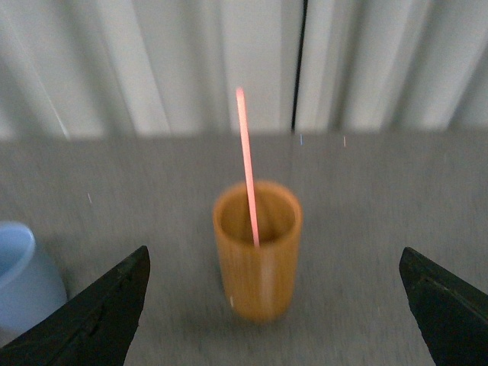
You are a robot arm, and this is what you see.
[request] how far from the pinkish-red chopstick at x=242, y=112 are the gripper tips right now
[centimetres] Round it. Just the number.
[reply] 19
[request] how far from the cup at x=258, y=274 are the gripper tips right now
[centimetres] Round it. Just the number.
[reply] 17
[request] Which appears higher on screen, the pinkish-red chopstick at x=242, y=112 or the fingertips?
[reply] the pinkish-red chopstick at x=242, y=112
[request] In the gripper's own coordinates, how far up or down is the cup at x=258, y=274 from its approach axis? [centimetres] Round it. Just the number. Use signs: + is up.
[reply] -13
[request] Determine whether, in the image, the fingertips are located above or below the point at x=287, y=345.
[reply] above
